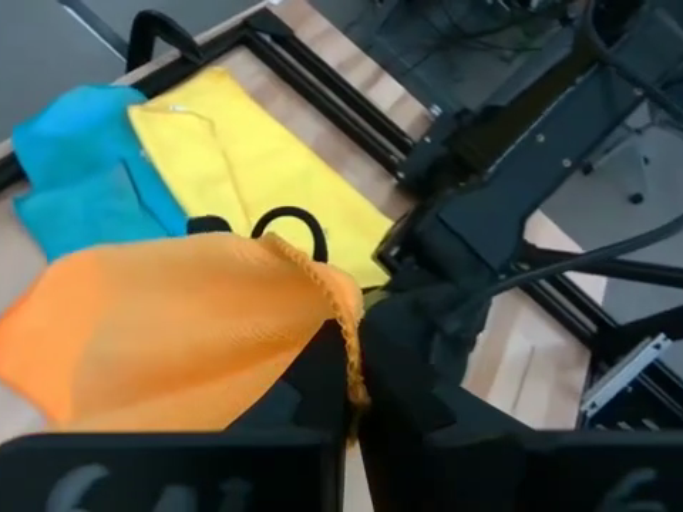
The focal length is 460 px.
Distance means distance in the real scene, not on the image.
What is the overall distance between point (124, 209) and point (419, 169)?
0.423 meters

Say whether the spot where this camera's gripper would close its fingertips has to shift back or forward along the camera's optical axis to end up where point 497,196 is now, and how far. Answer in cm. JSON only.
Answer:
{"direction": "forward", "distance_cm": 19.7}

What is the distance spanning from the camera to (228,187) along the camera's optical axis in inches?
21.98

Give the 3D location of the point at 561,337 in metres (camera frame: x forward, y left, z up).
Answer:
(0.741, -0.338, -0.127)

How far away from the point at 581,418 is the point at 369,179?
18.15 inches

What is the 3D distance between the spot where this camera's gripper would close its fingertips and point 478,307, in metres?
0.163

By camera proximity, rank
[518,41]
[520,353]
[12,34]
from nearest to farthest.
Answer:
[520,353] < [12,34] < [518,41]

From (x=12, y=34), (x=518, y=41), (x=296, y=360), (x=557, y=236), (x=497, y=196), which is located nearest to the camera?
(x=296, y=360)

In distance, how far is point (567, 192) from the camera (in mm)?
2591

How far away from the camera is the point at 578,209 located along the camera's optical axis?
256.5cm

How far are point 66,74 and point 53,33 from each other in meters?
0.186

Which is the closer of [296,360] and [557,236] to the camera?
[296,360]

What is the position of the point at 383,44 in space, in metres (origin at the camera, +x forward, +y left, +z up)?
(2.298, -0.201, 1.041)

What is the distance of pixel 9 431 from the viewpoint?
0.355 m

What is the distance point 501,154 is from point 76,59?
1.712m

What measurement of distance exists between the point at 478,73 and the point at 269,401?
110.78 inches

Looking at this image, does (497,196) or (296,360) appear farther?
(497,196)

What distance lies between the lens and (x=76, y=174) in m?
0.468

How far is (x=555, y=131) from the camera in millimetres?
312

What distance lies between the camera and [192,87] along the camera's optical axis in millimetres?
597

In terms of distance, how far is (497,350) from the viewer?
0.664 metres

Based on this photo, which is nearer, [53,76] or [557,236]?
[557,236]

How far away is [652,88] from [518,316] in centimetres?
44.8

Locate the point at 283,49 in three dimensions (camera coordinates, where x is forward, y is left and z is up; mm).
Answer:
(713, 91, 323)

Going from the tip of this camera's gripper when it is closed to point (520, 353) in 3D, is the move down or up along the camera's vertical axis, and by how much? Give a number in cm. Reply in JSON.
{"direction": "down", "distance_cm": 12.0}

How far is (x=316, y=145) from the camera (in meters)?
0.668

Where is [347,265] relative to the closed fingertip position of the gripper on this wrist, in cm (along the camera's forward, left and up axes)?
(49.0, -0.6, 0.8)
